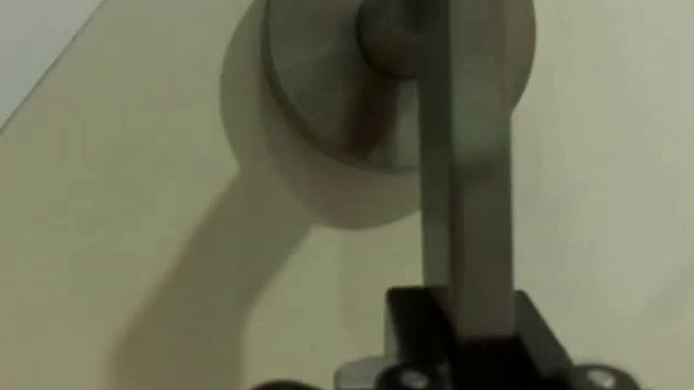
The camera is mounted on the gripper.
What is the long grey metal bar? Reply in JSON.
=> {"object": "lever handle"}
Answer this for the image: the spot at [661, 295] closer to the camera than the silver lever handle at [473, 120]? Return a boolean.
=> False
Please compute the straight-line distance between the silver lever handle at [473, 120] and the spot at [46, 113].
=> 217 mm
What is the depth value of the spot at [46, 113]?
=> The camera is 315 mm from the spot at [46, 113].
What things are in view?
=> A metal lever handle with a round plate, a pale flat surface, and a black gripper are in view.
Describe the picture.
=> A black gripper is at the end of a grey metal lever handle mounted on a pale surface, with shadows cast to the left.
